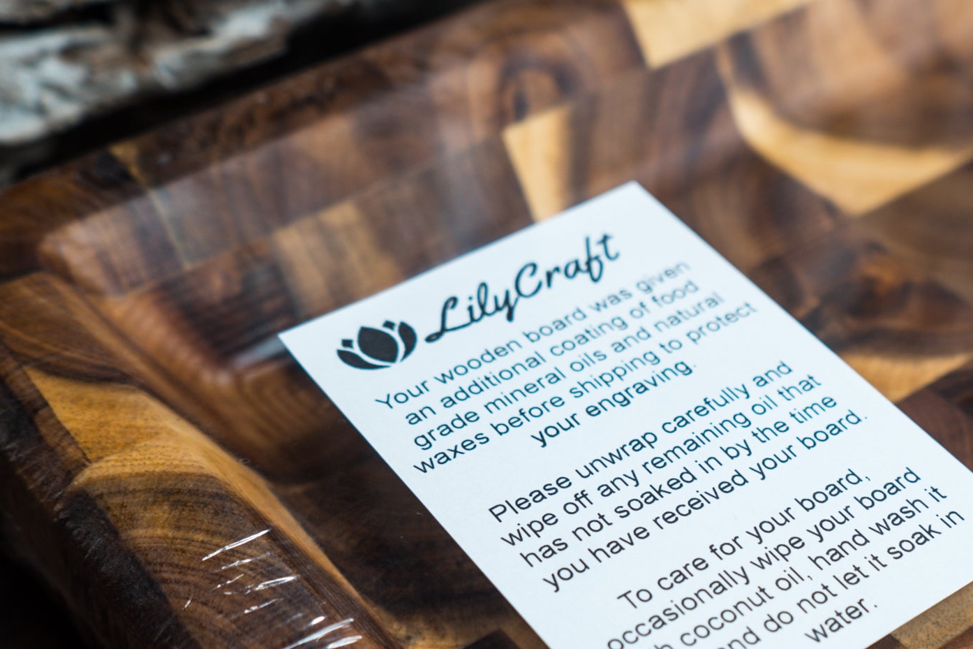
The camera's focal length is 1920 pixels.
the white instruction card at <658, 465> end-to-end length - 3.5 inches
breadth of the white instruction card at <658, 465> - 2.3 inches
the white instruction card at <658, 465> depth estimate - 10.6 inches
